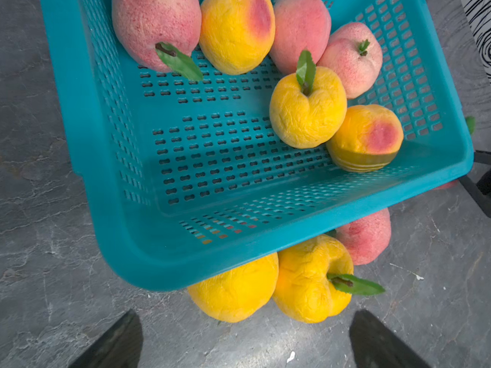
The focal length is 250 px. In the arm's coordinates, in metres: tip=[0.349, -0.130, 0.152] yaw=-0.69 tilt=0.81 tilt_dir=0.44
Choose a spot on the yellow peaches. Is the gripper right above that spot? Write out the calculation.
Yellow peaches: pixel (235, 294)
Where the gripper would land: (189, 285)
Error right in the picture: about 0.029 m
Error up in the picture: about -0.005 m
Picture right, in the arm's axes = (cos(yaw), sin(yaw)) = (cos(-0.69), sin(-0.69)) = (0.771, -0.637)
Picture up, in the arm's axes = (-sin(yaw), cos(yaw)) = (0.637, 0.771)
Move = error right * picture right + error up * picture up = 0.029 * (0.771, -0.637) + (-0.005) * (0.637, 0.771) = (0.019, -0.022) m
New position = tip + move = (0.349, -0.130) + (0.019, -0.022) = (0.368, -0.152) m
Length of the move = sqrt(0.019^2 + (-0.022)^2) = 0.029 m
Lined up (within 0.02 m)? 0.029 >= 0.02, so no
